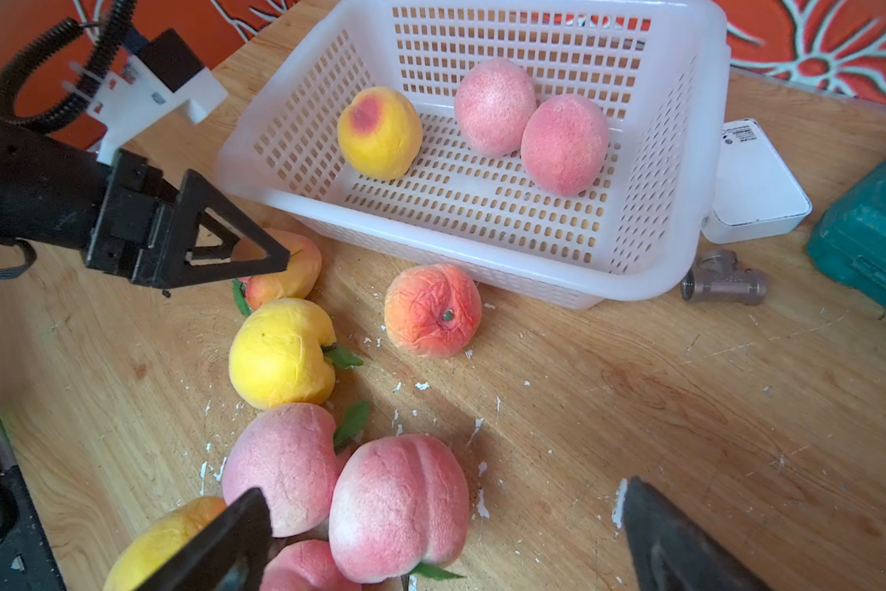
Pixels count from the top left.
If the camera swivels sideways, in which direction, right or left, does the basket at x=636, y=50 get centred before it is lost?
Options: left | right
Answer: right
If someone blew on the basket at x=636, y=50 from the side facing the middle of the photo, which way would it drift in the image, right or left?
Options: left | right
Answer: right
